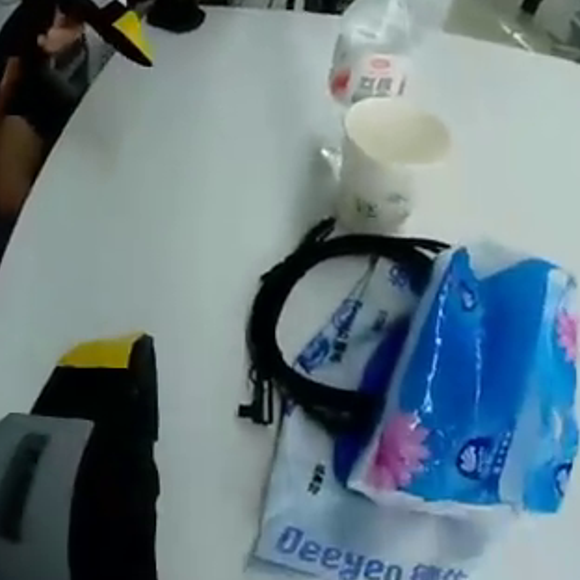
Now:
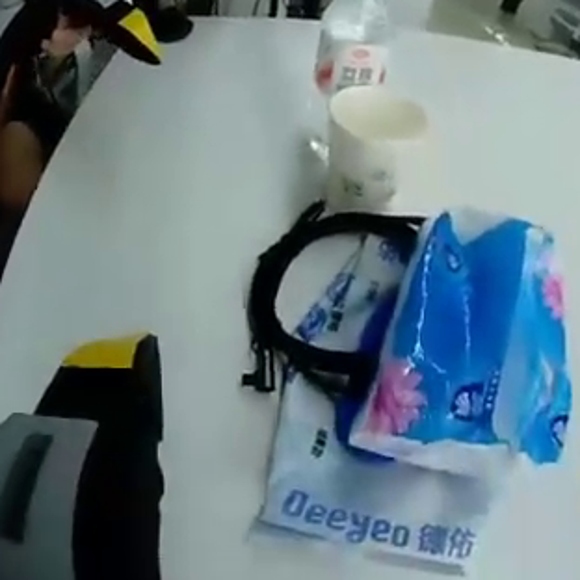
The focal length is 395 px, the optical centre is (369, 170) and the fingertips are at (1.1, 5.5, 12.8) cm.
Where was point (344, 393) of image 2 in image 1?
[345, 430]
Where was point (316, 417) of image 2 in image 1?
[315, 452]
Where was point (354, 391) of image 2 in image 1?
[354, 429]
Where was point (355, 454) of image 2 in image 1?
[354, 494]
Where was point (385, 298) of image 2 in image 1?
[393, 330]
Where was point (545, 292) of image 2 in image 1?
[560, 332]
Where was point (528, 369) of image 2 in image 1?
[540, 425]
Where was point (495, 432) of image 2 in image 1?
[500, 495]
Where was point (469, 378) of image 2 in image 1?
[477, 431]
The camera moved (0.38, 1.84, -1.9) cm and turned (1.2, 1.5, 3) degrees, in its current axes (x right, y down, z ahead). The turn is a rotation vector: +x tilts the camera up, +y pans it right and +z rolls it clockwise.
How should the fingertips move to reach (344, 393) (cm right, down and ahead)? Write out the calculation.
In image 1: (345, 430)
Lens distortion: too large to triangulate
Depth by eye ≈ 18.4 cm
Right of the camera ≈ -1.3 cm
Down from the camera ≈ 11.8 cm
From the fingertips = (right, down, depth) - fingertips = (-1.3, 11.8, 18.4) - (1.1, 5.5, 12.8) = (-2.4, 6.3, 5.6) cm
Between the fingers? no
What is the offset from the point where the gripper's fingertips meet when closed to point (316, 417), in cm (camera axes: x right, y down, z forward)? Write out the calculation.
In image 1: (315, 452)
Lens distortion: too large to triangulate
Depth by eye ≈ 17.2 cm
Right of the camera ≈ -2.7 cm
Down from the camera ≈ 12.7 cm
From the fingertips = (right, down, depth) - fingertips = (-2.7, 12.7, 17.2) - (1.1, 5.5, 12.8) = (-3.8, 7.2, 4.4) cm
Between the fingers? no
